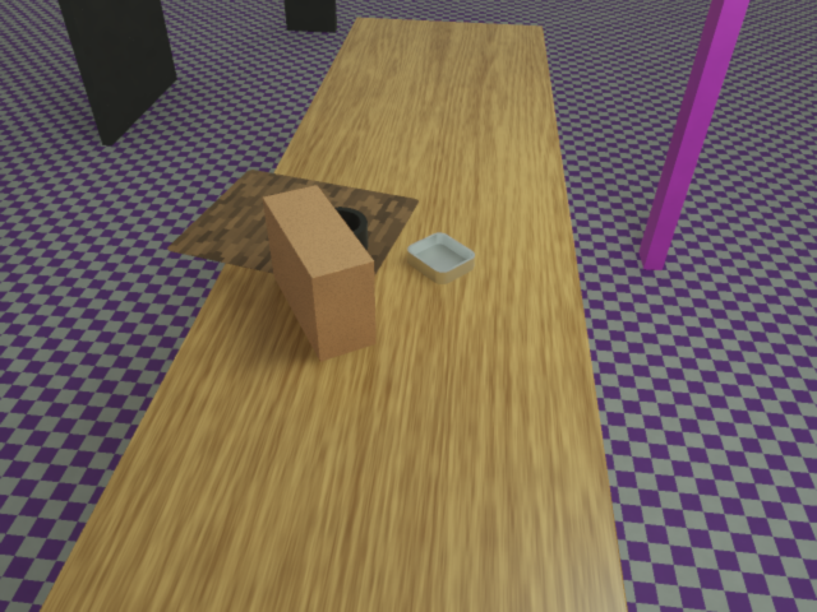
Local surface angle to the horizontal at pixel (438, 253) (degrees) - 0 degrees
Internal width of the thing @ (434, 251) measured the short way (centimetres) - 7.5 cm
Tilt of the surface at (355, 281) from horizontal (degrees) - 90 degrees
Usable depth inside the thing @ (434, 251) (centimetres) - 2.1 cm
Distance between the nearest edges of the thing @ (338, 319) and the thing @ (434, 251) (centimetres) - 12.8 cm
